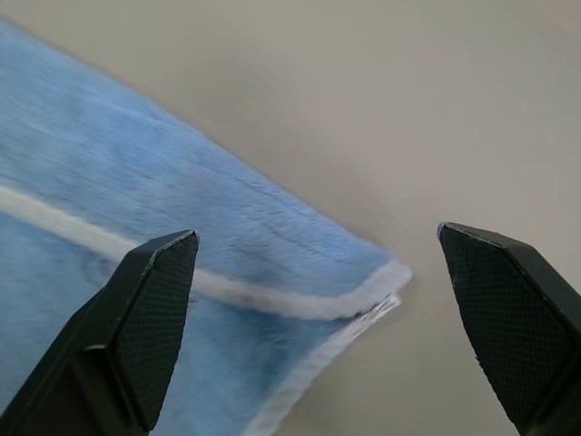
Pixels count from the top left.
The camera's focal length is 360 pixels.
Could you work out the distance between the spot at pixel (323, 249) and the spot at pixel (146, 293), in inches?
3.8 in
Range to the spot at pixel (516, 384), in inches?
2.7 in
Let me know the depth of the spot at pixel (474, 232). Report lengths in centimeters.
8.7 cm
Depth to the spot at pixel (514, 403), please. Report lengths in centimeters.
6.9 cm
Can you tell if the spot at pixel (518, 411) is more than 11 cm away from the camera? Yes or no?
no
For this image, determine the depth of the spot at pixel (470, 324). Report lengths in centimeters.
8.5 cm
